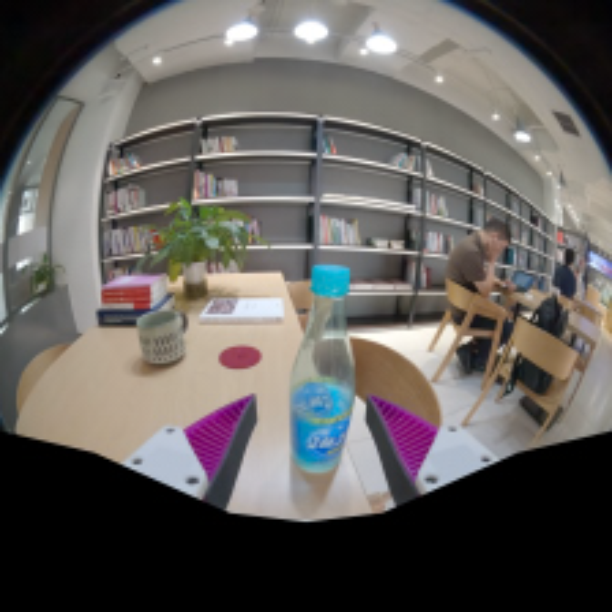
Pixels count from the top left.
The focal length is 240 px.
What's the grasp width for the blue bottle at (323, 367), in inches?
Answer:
It's about 2.0 in across.
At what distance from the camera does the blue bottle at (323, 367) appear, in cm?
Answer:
I'd say 18.8 cm.
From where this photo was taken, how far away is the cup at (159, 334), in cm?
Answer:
38.2 cm from the camera.
